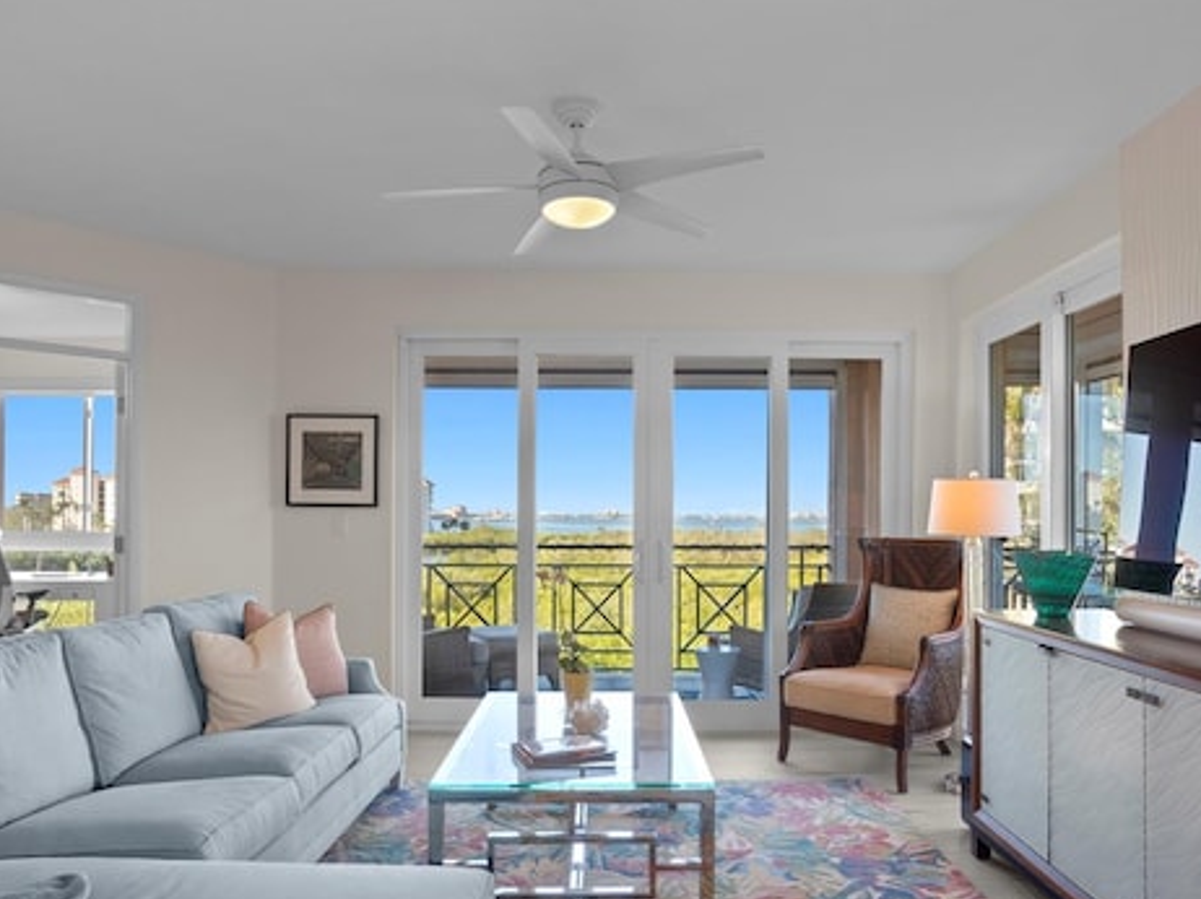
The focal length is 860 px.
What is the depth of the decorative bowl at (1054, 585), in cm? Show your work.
Edge pixels: (1013, 559), (1095, 559)
Physical size ≈ 27.5 cm
Apparent size = 1095 − 1013 = 82 px
Distance from the camera = focal length × physical size ÷ apparent size = 860 × 27.5 ÷ 82 = 288.4 cm
